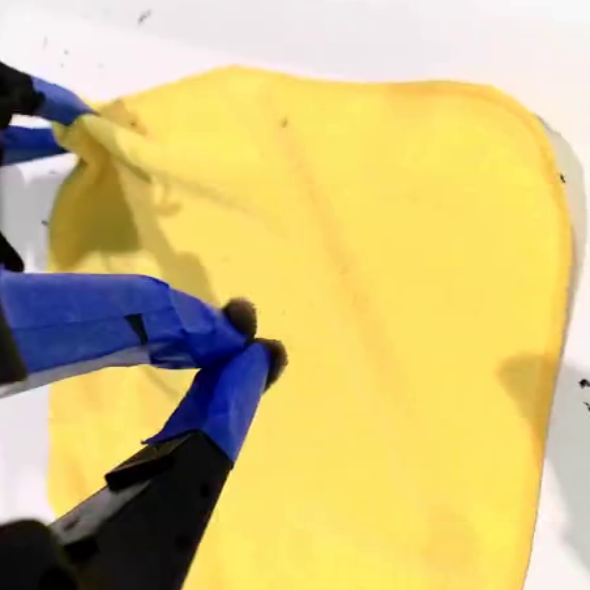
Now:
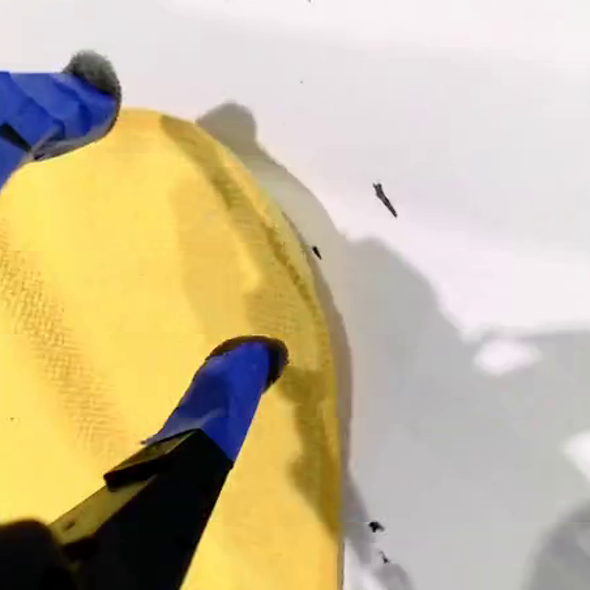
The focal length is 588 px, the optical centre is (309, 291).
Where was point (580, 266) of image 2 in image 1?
out of view
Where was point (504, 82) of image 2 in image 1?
out of view
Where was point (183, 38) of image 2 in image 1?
[474, 36]
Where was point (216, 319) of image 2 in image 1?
[466, 244]
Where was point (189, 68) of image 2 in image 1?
[476, 57]
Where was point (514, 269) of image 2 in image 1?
out of view
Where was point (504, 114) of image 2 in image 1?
out of view
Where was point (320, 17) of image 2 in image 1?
out of view
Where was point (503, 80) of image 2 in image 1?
out of view
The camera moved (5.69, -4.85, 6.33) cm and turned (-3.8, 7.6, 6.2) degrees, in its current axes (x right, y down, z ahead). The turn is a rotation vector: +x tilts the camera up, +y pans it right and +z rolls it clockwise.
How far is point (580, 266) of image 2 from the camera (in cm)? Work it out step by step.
Same point in image 1: out of view, so can't triangulate
Depth ≈ 12.6 cm
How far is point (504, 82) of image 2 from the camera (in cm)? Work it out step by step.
Same point in image 1: out of view, so can't triangulate
Depth ≈ 12.6 cm
